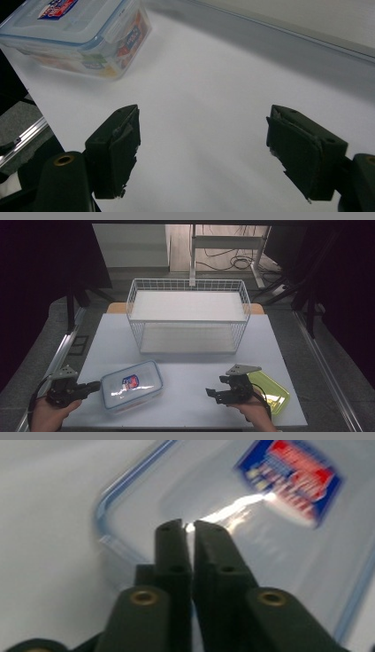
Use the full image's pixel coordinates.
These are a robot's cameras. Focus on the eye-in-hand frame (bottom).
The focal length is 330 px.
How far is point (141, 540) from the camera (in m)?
0.137
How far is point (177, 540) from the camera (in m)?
0.103
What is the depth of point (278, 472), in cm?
16.7
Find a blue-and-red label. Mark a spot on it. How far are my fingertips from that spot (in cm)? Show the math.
Where the fingertips would meet: at (195, 562), depth: about 11.2 cm
Blue-and-red label: at (292, 473), depth: about 16.8 cm
Forward = object depth - fingertip depth = 16.8 - 11.2 = 5.6 cm
Right of the fingertips: about 5.5 cm
Down from the fingertips: about -4.5 cm
Distance = sqrt(forward^2 + right^2 + down^2) = sqrt(5.6^2 + 5.5^2 + (-4.5)^2) = 9.0 cm
